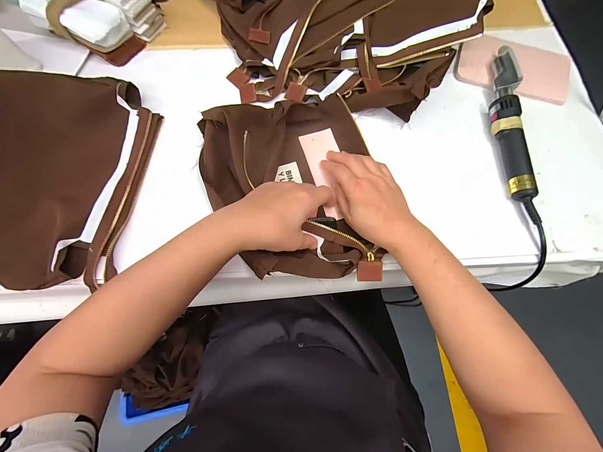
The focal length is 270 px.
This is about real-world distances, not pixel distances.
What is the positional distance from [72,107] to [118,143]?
77 mm

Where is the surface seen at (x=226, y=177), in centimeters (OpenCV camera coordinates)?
(-10.7, -6.8, 37.8)

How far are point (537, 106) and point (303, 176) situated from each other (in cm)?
40.6

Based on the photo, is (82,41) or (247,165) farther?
(82,41)

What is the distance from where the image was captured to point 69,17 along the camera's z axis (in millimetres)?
426

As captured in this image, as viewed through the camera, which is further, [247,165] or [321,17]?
[321,17]

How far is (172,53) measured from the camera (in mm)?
483

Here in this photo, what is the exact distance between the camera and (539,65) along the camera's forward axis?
1.533 ft

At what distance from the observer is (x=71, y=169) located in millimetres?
380

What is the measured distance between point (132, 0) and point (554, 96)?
2.391 ft

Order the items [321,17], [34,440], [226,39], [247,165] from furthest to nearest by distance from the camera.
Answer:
[226,39] > [321,17] > [247,165] > [34,440]

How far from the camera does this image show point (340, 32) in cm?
42.4

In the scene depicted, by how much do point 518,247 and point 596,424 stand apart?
239.9 cm

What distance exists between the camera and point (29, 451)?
0.173 metres

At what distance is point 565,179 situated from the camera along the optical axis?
1.279 feet

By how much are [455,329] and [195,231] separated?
28.8 cm

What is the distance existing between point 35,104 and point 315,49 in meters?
0.413

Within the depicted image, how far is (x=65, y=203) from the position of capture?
359 mm

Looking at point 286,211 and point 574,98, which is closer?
point 286,211

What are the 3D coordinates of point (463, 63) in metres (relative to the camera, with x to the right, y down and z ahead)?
(0.282, -0.283, 0.465)

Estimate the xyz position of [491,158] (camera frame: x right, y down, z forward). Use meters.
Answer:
(0.291, -0.103, 0.408)

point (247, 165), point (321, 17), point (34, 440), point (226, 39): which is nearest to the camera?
point (34, 440)

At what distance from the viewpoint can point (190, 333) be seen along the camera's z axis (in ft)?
2.467
